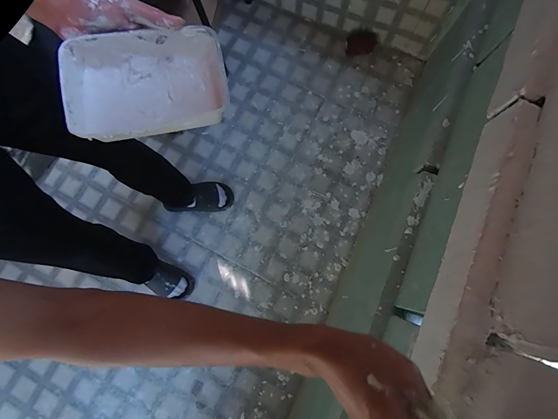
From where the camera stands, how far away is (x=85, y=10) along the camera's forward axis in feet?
1.030

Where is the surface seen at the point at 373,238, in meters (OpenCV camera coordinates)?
(0.367, 0.111, 1.172)

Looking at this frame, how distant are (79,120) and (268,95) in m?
1.089

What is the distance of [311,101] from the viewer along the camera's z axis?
51.96 inches

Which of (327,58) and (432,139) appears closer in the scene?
(432,139)

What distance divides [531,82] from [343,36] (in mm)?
1060

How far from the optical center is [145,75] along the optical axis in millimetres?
365

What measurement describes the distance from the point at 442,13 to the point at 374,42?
0.903 ft

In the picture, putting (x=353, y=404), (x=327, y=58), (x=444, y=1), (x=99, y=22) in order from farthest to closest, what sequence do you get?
(x=327, y=58)
(x=444, y=1)
(x=99, y=22)
(x=353, y=404)

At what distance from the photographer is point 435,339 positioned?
0.424 m

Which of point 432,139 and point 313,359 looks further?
point 432,139

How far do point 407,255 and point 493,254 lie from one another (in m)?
0.280

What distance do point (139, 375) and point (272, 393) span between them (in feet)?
1.596

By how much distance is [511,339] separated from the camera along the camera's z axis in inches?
12.47

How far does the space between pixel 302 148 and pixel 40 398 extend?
136.0 centimetres

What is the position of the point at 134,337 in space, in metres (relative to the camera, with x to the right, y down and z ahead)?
(-0.136, 0.120, 0.285)

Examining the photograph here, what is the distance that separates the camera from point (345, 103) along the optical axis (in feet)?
4.302

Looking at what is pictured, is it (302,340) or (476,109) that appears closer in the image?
(302,340)

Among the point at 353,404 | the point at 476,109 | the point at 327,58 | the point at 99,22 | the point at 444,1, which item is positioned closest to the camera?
the point at 353,404

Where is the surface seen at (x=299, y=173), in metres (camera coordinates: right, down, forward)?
(0.087, -0.147, 1.258)

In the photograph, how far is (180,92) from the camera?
1.205 ft

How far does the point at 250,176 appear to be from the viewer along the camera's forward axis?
1.262m

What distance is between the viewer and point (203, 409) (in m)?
1.099
